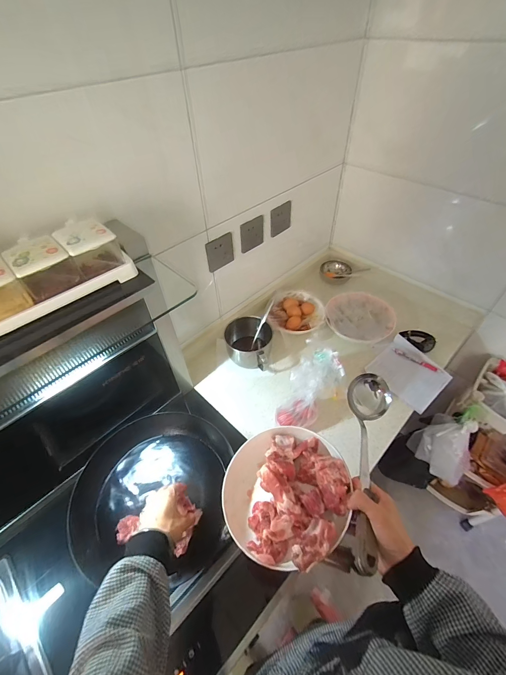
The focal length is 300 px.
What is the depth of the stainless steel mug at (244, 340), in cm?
90.7
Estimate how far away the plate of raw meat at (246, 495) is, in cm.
47.0
